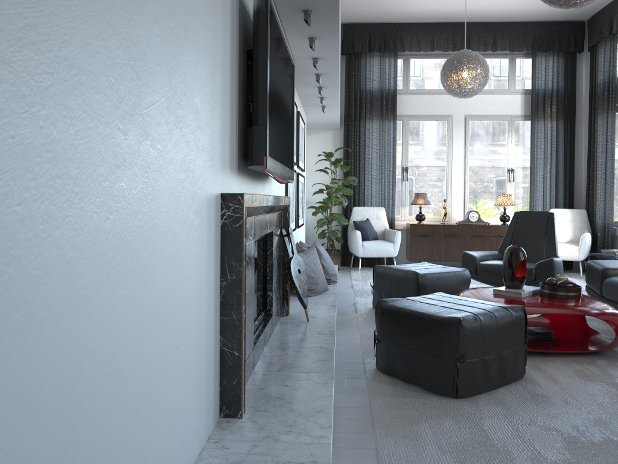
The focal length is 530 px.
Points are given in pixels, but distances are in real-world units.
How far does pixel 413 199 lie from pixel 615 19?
10.4ft

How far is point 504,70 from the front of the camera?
7263 mm

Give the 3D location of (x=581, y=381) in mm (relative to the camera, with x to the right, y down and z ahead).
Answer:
(1357, 850, 2663)

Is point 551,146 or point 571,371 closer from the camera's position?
point 571,371

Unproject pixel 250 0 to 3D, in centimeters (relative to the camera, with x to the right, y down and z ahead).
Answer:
(-26, -92, 236)

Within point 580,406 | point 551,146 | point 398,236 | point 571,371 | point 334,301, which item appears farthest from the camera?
point 551,146

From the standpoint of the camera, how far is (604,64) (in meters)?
6.53

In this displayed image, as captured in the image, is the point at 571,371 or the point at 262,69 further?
the point at 571,371

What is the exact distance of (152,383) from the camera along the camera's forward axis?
117 centimetres

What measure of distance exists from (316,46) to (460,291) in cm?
214

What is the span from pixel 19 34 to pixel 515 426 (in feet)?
7.12

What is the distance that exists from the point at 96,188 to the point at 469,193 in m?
6.92

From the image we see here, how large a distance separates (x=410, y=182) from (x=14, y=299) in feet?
22.8

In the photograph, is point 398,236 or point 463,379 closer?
point 463,379

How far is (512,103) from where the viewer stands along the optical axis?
7.24 metres

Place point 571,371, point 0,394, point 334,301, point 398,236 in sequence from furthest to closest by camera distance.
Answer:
point 398,236 > point 334,301 > point 571,371 > point 0,394

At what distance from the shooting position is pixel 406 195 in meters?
7.34

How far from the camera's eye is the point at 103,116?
35.8 inches

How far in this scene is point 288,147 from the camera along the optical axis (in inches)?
115

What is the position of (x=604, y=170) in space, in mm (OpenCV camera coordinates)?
(3577, -489, 6475)

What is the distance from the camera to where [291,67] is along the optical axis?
3.01 meters

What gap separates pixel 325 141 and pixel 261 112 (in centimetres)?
538

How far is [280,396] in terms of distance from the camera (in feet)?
6.67
